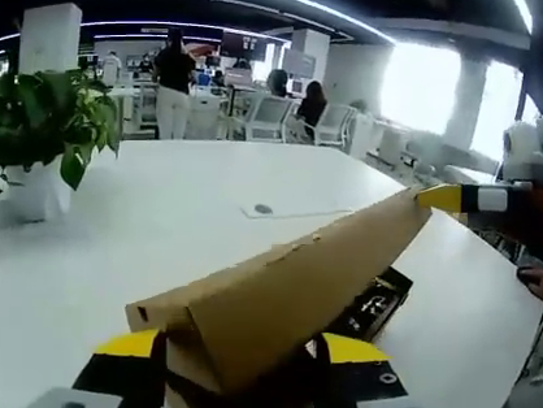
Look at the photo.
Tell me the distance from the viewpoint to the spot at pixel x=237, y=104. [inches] approx. 131.9 inches
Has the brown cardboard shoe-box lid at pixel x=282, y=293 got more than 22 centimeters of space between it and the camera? nope
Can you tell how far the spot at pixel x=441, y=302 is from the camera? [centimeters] approx. 41.1 centimeters
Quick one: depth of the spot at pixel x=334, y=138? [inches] approx. 123.4 inches
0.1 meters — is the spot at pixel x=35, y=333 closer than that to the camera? nope
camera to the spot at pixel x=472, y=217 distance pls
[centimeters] approx. 22.2 centimeters
